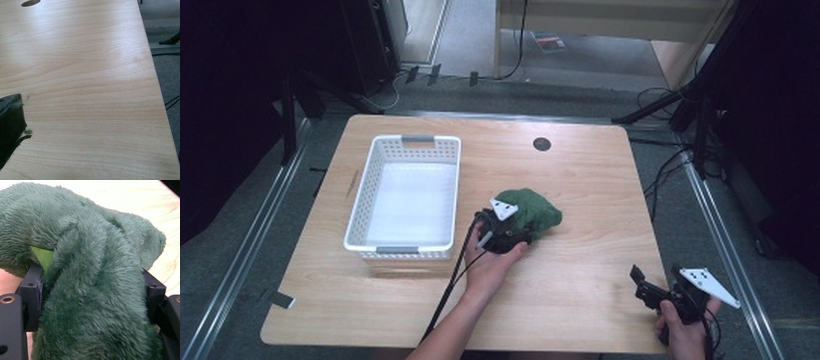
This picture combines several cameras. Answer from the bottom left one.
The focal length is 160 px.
So how far away from us is the plush toy at (85, 255) in this picture in cm? Around 7.6 cm.
The plush toy at (85, 255) to the point at (108, 203), how far in cm? Around 21.7 cm.
How much greater is the camera distance to the point at (108, 203) than to the point at (62, 349) in cm? Around 19.6 cm.
nearer the camera? the point at (105, 204) or the point at (67, 319) The point at (67, 319).
